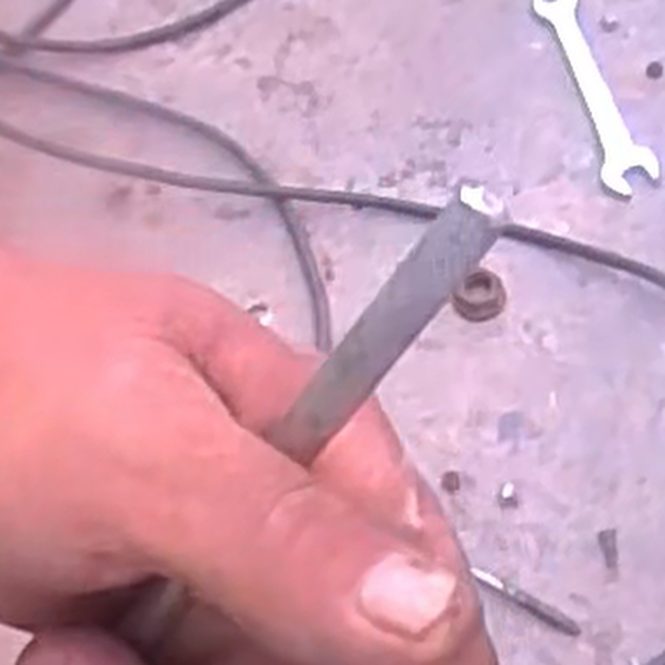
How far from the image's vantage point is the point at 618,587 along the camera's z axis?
587mm

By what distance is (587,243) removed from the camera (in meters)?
0.681

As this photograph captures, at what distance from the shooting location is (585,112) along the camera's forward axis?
72.3 centimetres

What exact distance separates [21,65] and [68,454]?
1.965ft

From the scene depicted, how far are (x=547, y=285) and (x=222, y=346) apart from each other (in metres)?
0.457

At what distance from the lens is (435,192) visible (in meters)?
0.711

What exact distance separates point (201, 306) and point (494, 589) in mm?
388

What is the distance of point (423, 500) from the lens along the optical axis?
0.765 ft

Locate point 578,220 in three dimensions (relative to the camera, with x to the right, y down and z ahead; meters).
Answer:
(0.124, -0.056, 0.687)

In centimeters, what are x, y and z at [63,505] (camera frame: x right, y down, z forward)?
(-3.9, 2.5, 21.1)

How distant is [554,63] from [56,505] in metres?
0.581

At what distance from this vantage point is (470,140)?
72.1 centimetres

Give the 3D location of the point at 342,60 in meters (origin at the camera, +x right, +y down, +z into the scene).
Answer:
(0.006, -0.150, 0.756)

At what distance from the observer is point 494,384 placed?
2.119 ft

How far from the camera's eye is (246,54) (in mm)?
771

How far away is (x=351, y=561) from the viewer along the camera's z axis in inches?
8.13
